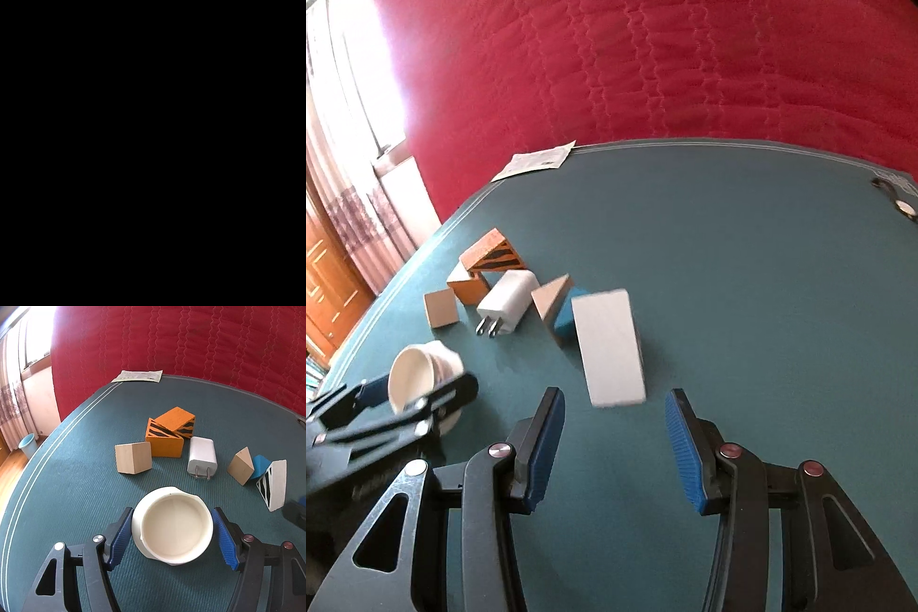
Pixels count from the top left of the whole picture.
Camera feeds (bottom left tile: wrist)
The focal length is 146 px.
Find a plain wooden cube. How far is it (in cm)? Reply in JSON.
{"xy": [133, 458], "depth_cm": 13.7}
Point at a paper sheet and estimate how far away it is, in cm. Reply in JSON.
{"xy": [138, 376], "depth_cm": 36.6}
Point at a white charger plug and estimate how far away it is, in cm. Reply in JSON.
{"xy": [202, 457], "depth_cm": 14.9}
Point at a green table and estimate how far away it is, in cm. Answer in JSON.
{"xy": [221, 405], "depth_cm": 29.6}
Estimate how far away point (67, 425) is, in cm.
20.5
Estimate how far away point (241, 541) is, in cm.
7.4
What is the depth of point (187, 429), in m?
0.17
